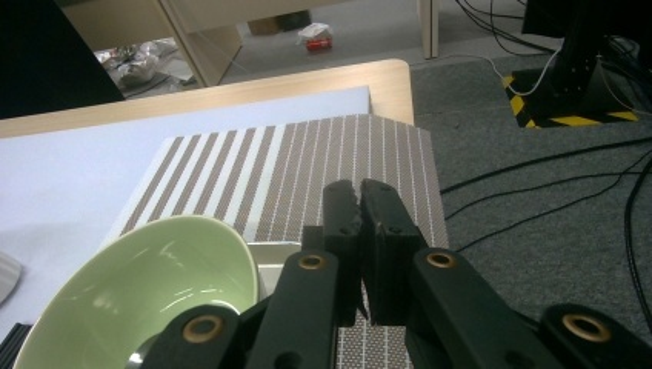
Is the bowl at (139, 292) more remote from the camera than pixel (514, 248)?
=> No.
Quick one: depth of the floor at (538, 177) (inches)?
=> 40.5 inches.
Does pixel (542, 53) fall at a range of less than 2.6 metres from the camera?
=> Yes.
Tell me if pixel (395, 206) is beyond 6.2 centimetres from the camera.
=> Yes.
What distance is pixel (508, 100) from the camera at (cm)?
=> 129.2 centimetres.
